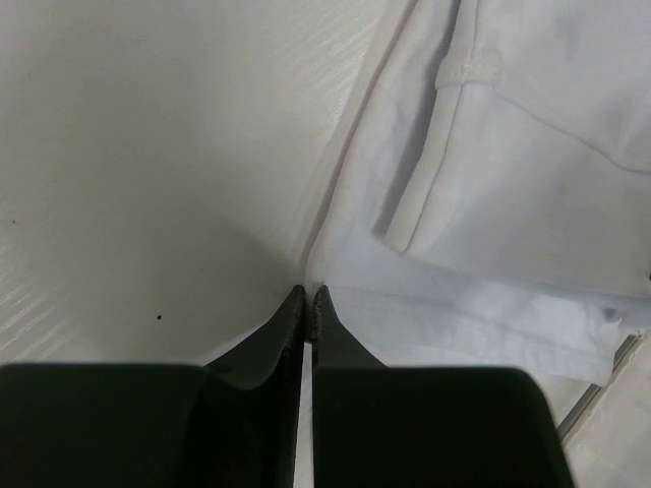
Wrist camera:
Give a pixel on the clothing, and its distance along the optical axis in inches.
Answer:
(488, 203), 7.4 inches
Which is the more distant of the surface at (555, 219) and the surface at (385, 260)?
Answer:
surface at (555, 219)
